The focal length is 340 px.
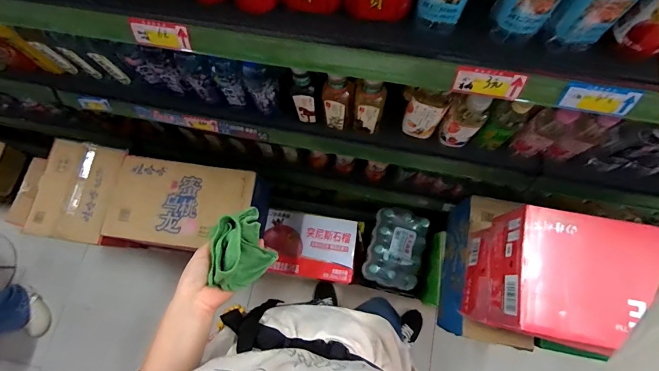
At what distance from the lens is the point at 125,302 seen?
151.4 cm

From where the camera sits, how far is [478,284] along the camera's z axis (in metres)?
0.754

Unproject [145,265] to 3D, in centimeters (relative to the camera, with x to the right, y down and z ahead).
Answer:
(-83.6, 36.2, 153.0)

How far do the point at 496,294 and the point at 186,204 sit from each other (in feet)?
2.510

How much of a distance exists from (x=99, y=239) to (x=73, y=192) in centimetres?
13.9

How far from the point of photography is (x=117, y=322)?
1.497m

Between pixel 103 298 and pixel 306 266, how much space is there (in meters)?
1.049

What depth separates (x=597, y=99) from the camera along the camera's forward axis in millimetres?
433

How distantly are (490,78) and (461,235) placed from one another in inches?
22.73

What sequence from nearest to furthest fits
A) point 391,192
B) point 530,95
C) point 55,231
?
point 530,95 < point 55,231 < point 391,192

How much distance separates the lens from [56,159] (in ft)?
2.976

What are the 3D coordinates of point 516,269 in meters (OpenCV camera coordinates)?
(0.329, 0.147, 0.591)

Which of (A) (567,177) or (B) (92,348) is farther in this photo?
(B) (92,348)

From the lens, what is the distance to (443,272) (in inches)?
40.28

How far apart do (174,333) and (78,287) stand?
4.653 ft

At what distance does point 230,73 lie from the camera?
669 millimetres

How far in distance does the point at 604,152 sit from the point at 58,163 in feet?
4.304

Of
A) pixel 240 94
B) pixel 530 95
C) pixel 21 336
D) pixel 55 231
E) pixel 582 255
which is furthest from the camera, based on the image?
pixel 21 336

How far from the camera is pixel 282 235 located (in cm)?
110.9

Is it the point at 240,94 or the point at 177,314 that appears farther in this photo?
the point at 240,94

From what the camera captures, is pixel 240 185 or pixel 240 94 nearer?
pixel 240 94

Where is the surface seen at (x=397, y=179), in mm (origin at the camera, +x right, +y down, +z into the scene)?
(213, -19, 1054)

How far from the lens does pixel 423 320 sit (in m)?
1.377
